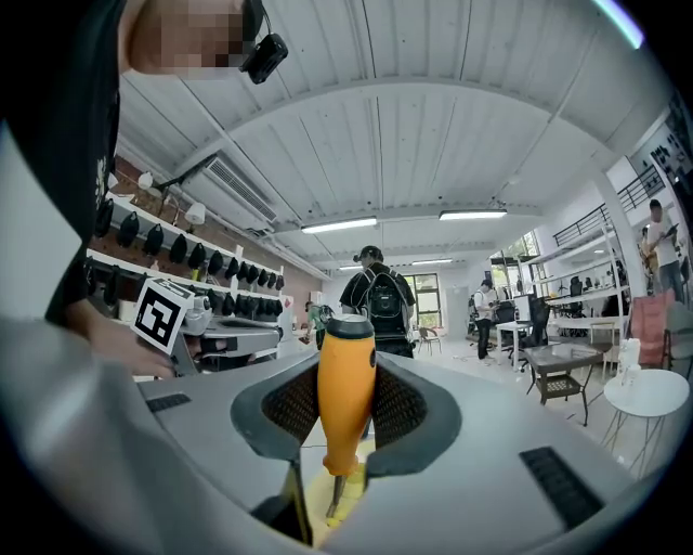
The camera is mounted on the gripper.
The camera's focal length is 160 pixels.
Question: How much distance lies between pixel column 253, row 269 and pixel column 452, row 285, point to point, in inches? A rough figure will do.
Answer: 226 in

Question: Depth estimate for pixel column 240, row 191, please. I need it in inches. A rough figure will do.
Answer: 70 in

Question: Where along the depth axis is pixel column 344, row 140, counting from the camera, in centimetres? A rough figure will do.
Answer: 149 cm

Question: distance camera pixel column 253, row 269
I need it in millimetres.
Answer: 2107 mm

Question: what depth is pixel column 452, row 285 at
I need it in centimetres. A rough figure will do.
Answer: 510 cm

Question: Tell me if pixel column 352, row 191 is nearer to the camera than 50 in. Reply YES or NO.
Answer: NO

